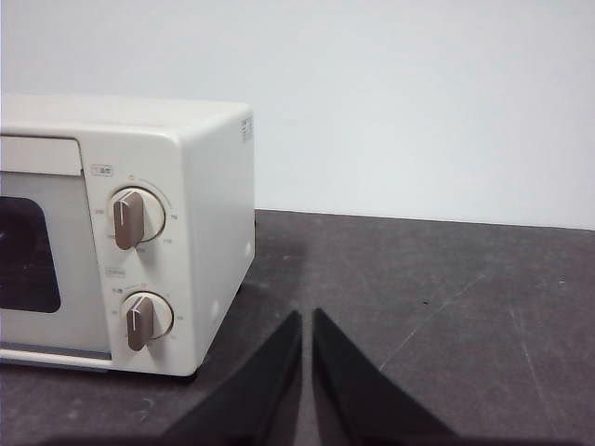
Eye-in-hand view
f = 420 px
Operator: From where this photo was taken, how far away is the spot at pixel (303, 352)? Answer in a sentence.
Robot: Relative to the camera, the spot at pixel (303, 352) sits at a depth of 381 millimeters.
Operator: Which of these two is further from the camera: the spot at pixel (534, 295), the spot at pixel (257, 338)? Answer in a sentence.
Robot: As for the spot at pixel (534, 295) and the spot at pixel (257, 338), the farther away is the spot at pixel (534, 295).
Operator: If I drew a straight line from the spot at pixel (496, 128) to the spot at pixel (415, 320), how long would it be? Answer in a sentence.
Robot: The straight-line distance between the spot at pixel (496, 128) and the spot at pixel (415, 320) is 395 millimeters.
Operator: Depth reading at the spot at pixel (178, 196)? Answer in a sentence.
Robot: The camera sees the spot at pixel (178, 196) at a depth of 259 millimeters.
Operator: Determine whether the spot at pixel (415, 320) is positioned farther from the camera than the spot at pixel (496, 128).
Robot: no
Operator: Give me the range from the camera to the spot at pixel (117, 27). Answer in a sentence.
Robot: Looking through the camera, the spot at pixel (117, 27) is about 663 millimeters away.
